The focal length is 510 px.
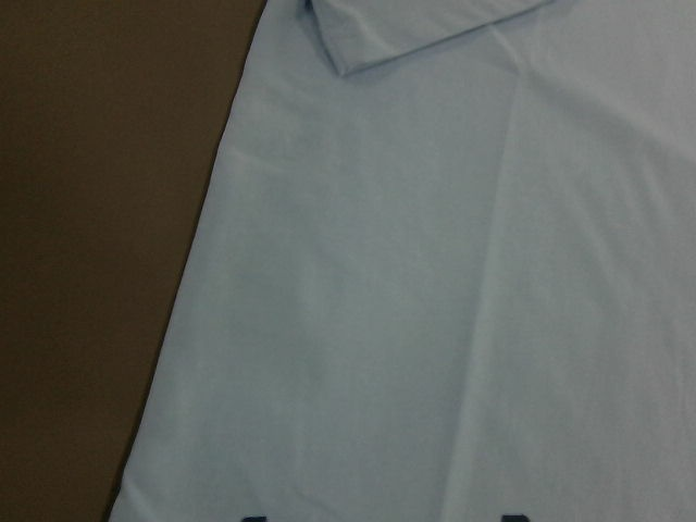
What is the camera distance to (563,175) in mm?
284

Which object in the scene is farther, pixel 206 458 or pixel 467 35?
pixel 467 35

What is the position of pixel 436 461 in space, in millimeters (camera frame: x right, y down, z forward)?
(41, 92, 236)

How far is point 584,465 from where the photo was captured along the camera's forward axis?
0.266m

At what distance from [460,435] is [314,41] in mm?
199

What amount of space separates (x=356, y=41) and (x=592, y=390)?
8.61 inches

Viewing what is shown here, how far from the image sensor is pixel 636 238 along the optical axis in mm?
299

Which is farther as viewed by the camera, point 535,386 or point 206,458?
point 535,386

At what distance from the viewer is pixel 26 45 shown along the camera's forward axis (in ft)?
0.625

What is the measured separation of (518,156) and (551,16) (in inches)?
3.63

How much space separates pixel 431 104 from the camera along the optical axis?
0.257m

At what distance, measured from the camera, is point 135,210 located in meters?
0.201

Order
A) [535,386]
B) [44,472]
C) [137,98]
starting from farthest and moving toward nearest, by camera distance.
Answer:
1. [535,386]
2. [137,98]
3. [44,472]

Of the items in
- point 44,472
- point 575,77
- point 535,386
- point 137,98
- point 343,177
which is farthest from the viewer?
point 575,77

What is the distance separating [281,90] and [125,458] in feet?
0.543

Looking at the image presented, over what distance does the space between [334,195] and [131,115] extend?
0.090 metres

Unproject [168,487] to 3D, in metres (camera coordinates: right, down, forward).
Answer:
(-0.070, 0.087, 0.196)

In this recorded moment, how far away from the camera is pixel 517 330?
260mm

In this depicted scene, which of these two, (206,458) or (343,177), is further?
(343,177)

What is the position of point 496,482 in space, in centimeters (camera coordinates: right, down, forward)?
(7.2, 10.6, 24.6)

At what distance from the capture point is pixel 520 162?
27.3 cm

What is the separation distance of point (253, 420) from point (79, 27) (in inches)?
6.78

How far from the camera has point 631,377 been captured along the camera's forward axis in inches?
11.20
